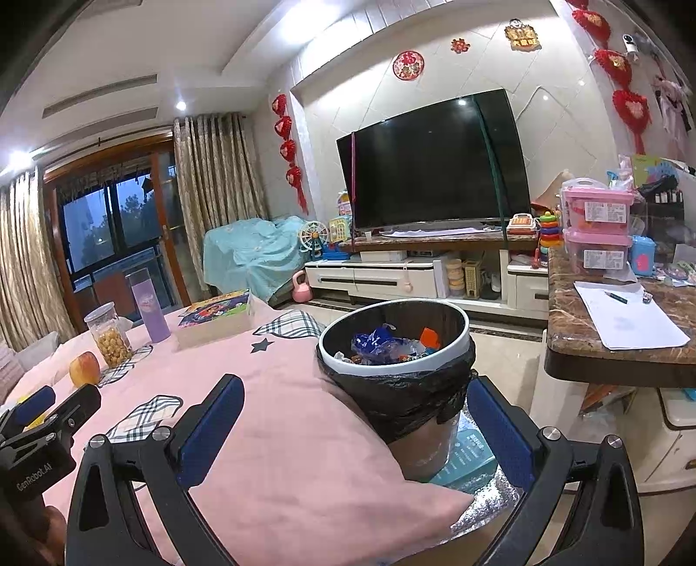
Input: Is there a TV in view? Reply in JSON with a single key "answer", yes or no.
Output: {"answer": "yes"}
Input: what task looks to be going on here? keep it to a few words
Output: probably tidying up a living room
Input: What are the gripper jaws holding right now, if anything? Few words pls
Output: nothing, jaws are open
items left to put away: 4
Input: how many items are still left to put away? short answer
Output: 4 items
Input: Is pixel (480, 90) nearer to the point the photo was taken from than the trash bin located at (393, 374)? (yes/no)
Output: no
